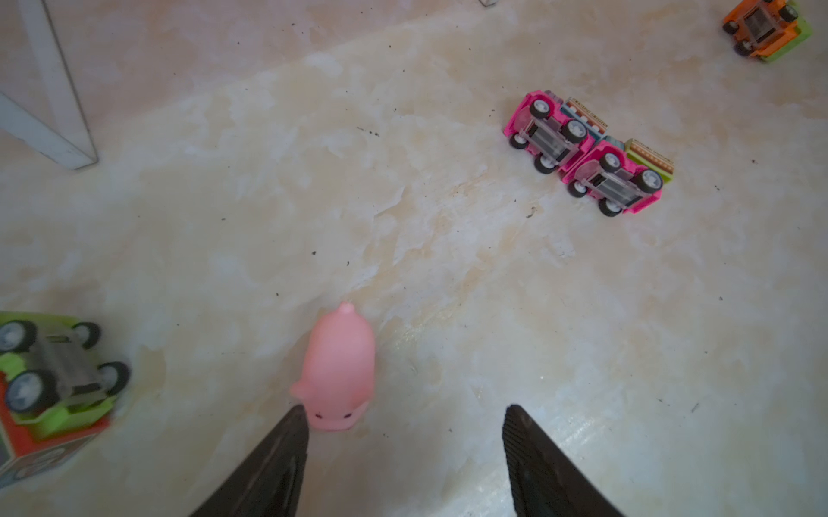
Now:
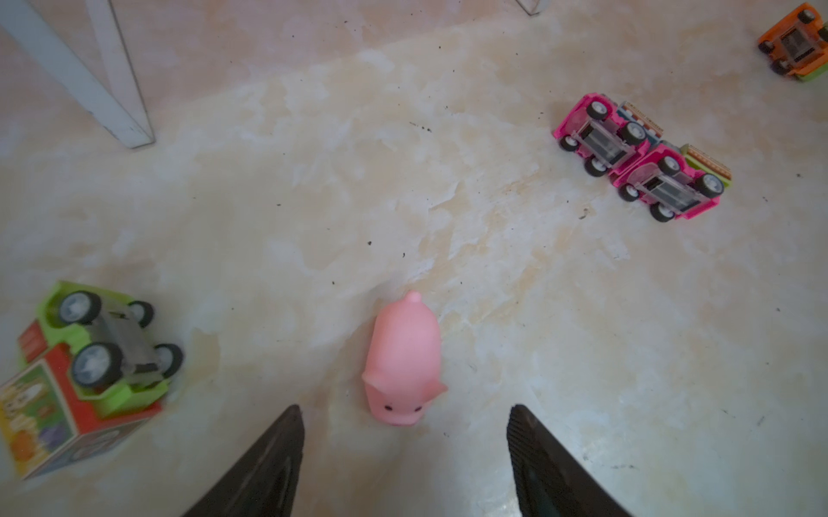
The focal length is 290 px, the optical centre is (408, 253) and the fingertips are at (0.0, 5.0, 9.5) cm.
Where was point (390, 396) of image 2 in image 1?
[318, 405]
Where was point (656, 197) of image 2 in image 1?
[602, 193]
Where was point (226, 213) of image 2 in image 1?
[170, 230]
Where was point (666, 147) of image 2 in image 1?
[608, 144]
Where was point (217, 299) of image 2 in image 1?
[162, 316]
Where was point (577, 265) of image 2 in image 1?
[522, 264]
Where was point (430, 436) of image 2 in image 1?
[369, 437]
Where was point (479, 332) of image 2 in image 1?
[421, 336]
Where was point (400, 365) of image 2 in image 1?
[327, 375]
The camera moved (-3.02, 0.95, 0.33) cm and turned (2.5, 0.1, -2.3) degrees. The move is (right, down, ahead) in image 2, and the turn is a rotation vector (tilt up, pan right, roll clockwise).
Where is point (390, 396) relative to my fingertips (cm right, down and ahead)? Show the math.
Same point in image 1: (318, 405)
Lens distortion: small
With the camera's turn undone = (318, 405) rotated by (-2.5, -0.1, 2.3) degrees = (309, 418)
Disparity in x = 309 - 390 = -81 px
Pixels from centre = 309 - 408 = -99 px
Depth = (focal length * move right - pixels from centre * move ahead) / disparity = (290 * (-3.02) - (-99) * 0.33) / (-81) = (-875.8 - (-32.67)) / (-81) = -843.13 / (-81) = 10.4 cm
Right of the camera: about -0.6 cm
Down from the camera: about 4.8 cm
Offset = (right, down, depth) - fingertips = (-0.6, 4.8, 10.4) - (0.0, 5.0, 9.5) = (-0.6, -0.2, 0.9) cm
Between the fingers? maybe
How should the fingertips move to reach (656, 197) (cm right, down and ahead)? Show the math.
Same point in image 1: (602, 193)
Lens distortion: small
With the camera's turn undone = (602, 193) rotated by (-2.5, -0.1, 2.3) degrees = (602, 214)
Disparity in x = 602 - 656 = -54 px
Pixels from centre = 602 - 408 = 194 px
Depth = (focal length * move right - pixels from centre * move ahead) / disparity = (290 * (-3.02) - 194 * 0.33) / (-54) = (-875.8 - 64.02) / (-54) = -939.82 / (-54) = 17.4 cm
Right of the camera: about 15.0 cm
Down from the camera: about -3.1 cm
Offset = (right, down, depth) - fingertips = (15.0, -3.1, 17.4) - (0.0, 5.0, 9.5) = (15.0, -8.1, 7.9) cm
Between the fingers? no
